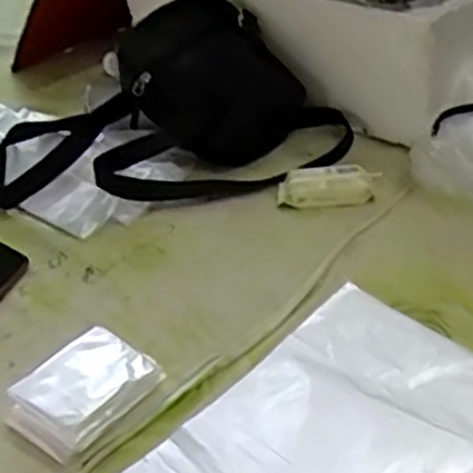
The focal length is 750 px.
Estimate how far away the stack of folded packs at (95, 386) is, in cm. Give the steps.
Endpoints: (24, 437), (129, 345)
True size: about 9.9 cm
Apparent size = sqrt((129 - 24)^2 + (437 - 345)^2) = 140 px
Distance from the camera = focal length * true size / apparent size = 750 * 9.9 / 140 = 53.0 cm
